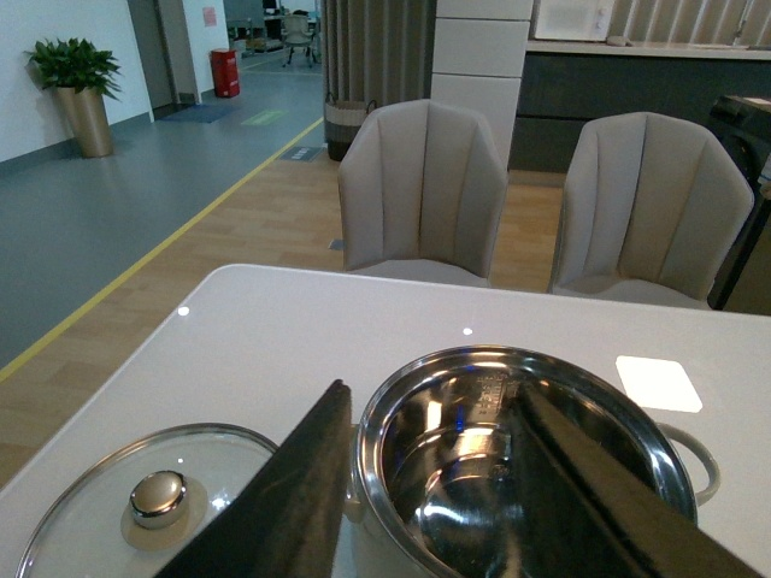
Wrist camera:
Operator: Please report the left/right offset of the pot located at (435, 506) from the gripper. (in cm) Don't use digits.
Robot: Right four centimetres.
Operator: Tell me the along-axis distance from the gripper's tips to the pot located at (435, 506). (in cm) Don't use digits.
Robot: Twenty centimetres.
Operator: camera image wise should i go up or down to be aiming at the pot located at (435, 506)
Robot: Down.
